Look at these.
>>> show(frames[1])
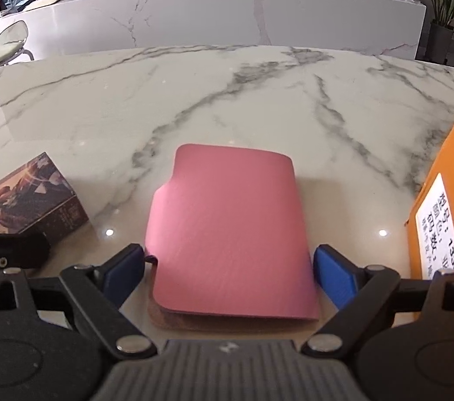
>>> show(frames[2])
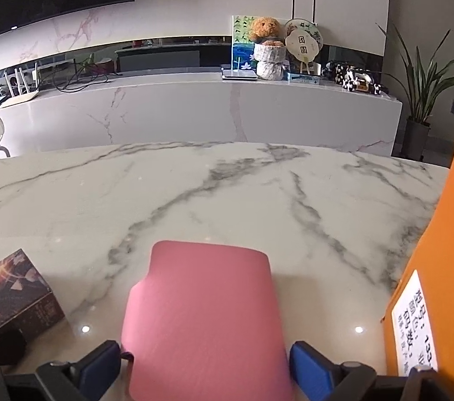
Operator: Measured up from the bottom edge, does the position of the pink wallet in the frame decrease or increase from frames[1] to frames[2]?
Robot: Decrease.
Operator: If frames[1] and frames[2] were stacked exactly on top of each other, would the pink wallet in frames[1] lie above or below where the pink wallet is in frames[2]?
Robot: Above.
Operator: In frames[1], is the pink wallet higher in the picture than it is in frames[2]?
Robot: Yes.
